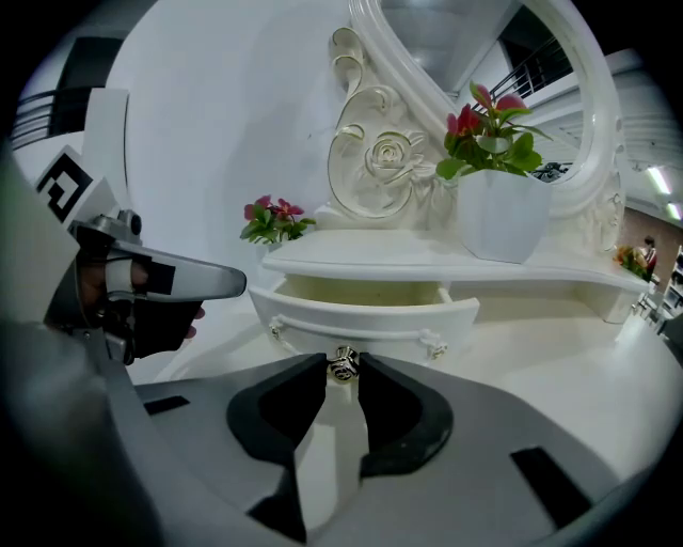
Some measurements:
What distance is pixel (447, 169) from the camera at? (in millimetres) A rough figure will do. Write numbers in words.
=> one hundred thirty-nine millimetres
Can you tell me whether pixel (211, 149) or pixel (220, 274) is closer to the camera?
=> pixel (220, 274)
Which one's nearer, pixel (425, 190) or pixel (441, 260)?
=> pixel (441, 260)
